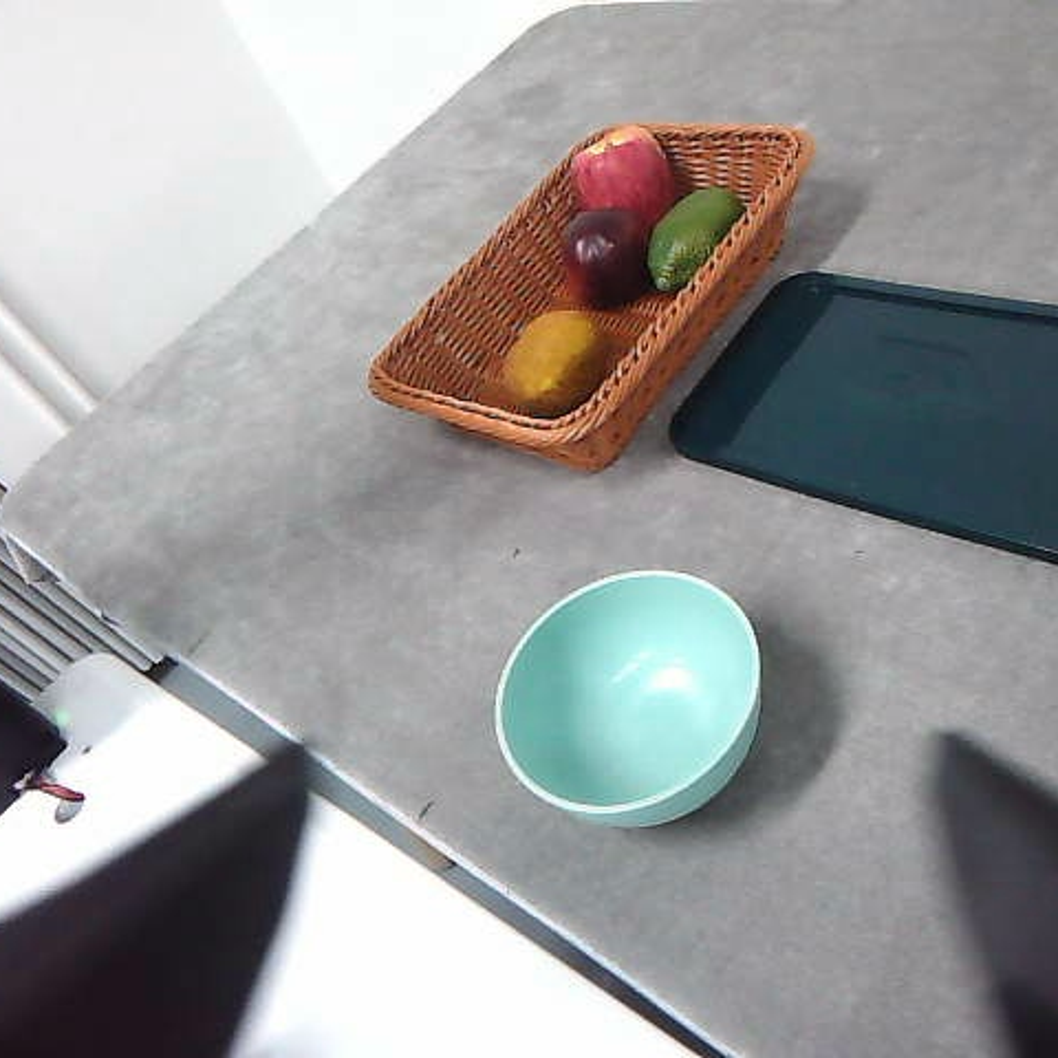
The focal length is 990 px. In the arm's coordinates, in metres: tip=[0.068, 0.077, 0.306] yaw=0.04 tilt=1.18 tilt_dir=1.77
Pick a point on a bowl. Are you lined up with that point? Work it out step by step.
Bowl: at (631, 695)
Going straight down, the gripper lands: below the image
Offset right in the image: about -0.101 m
Offset up in the image: about 0.212 m
Image right, in the arm's axes = (cos(yaw), sin(yaw)) = (cos(0.04), sin(0.04)) = (0.999, 0.040)
Image up, in the arm's axes = (-sin(yaw), cos(yaw)) = (-0.040, 0.999)
Move = offset right * image right + offset up * image up = -0.101 * (0.999, 0.040) + 0.212 * (-0.040, 0.999) = (-0.109, 0.208) m
Goal = tip + move = (0.068, 0.077) + (-0.109, 0.208) = (-0.041, 0.285) m
Distance to move = sqrt((-0.109)^2 + 0.208^2) = 0.235 m
Lined up (within 0.02 m)? 0.235 >= 0.02, so no
